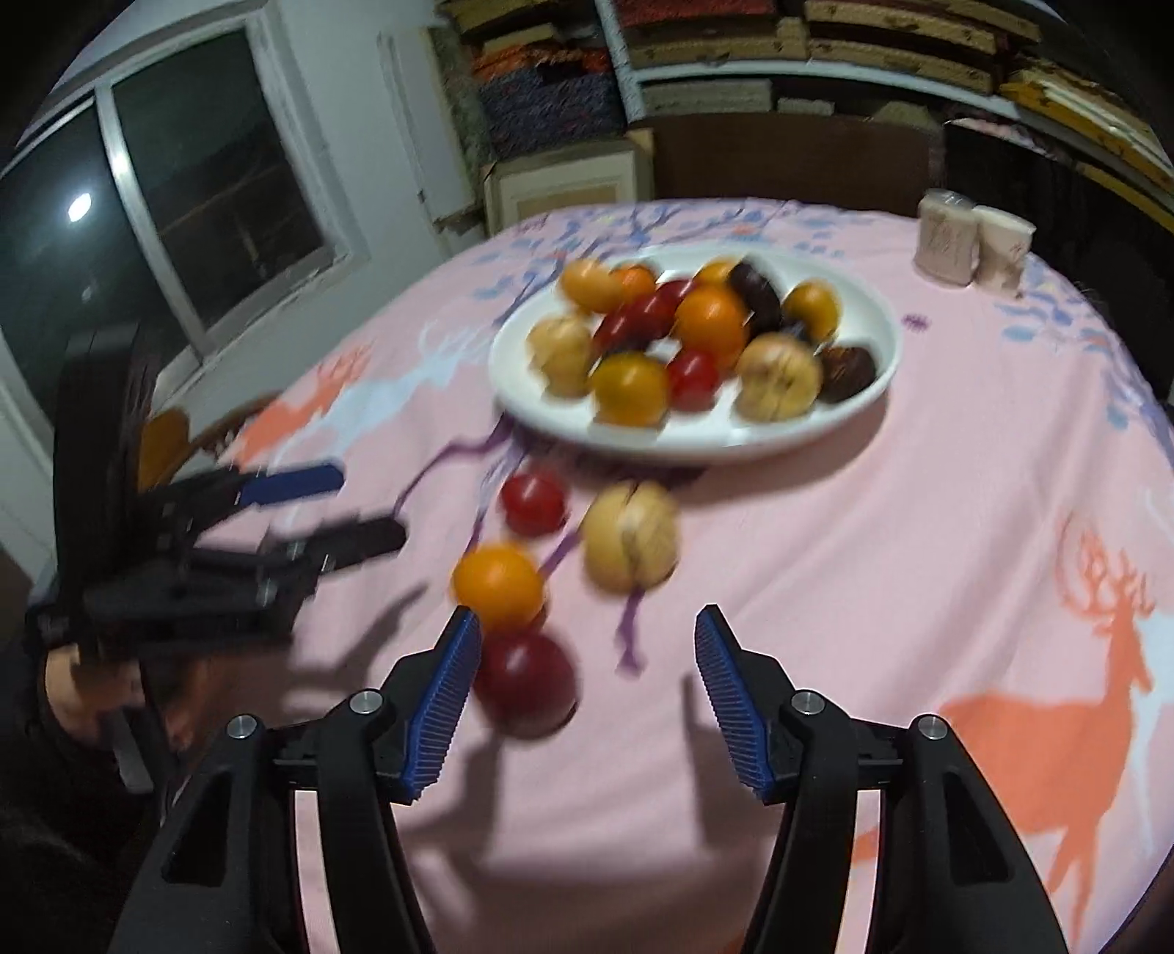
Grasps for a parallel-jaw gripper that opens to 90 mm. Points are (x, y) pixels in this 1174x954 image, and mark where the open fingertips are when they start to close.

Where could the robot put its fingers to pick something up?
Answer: [[562, 566], [706, 531]]

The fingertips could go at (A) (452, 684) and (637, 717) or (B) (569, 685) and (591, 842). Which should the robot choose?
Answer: A

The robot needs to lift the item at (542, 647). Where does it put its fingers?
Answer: [[481, 747], [595, 638]]

